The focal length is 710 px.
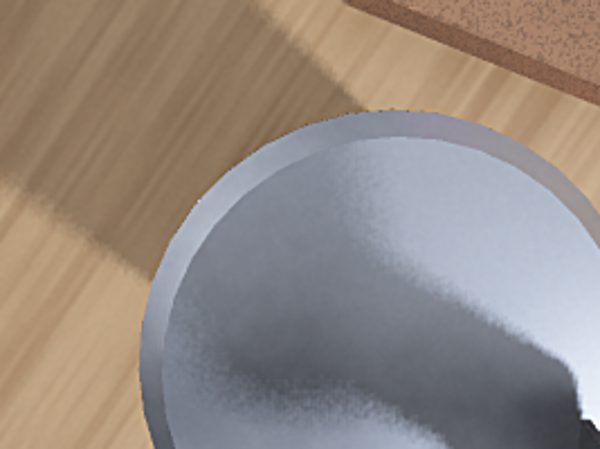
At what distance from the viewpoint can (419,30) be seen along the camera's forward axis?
0.652ft

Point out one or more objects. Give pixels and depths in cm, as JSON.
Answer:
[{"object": "can", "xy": [387, 358], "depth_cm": 10.0}]

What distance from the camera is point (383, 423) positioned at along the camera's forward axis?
101mm

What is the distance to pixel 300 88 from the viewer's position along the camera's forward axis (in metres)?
0.205

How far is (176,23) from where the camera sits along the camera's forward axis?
0.664 feet
